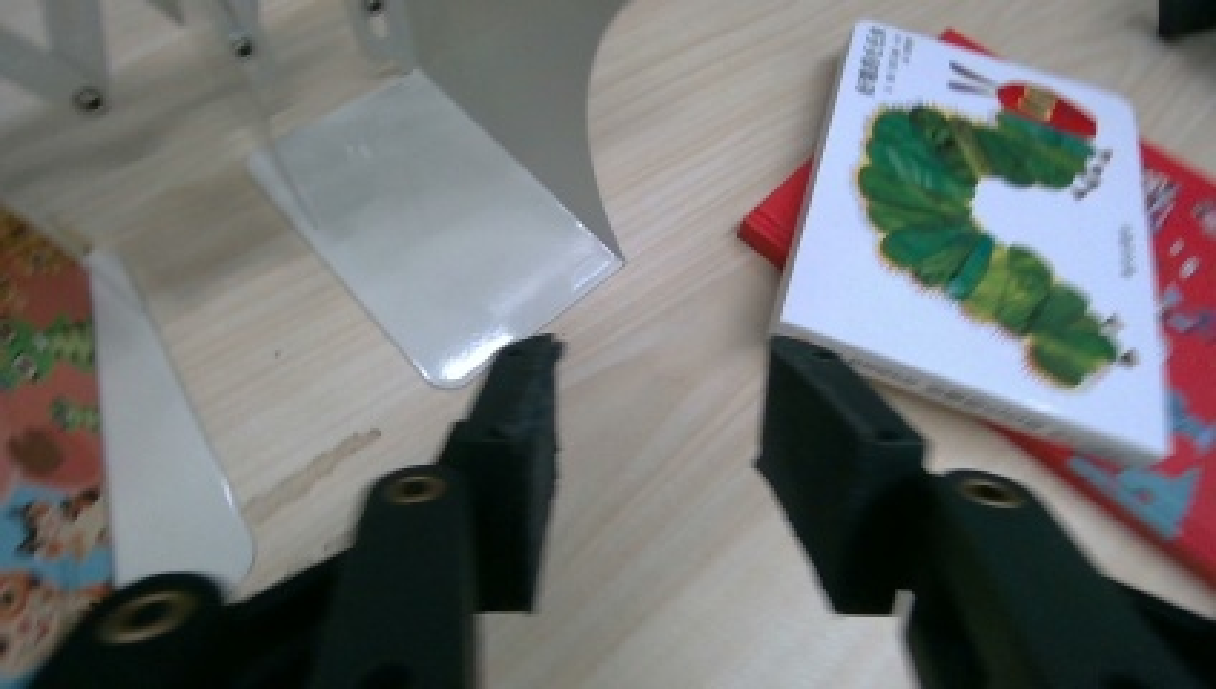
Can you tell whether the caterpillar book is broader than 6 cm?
yes
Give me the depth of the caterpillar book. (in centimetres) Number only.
23.0
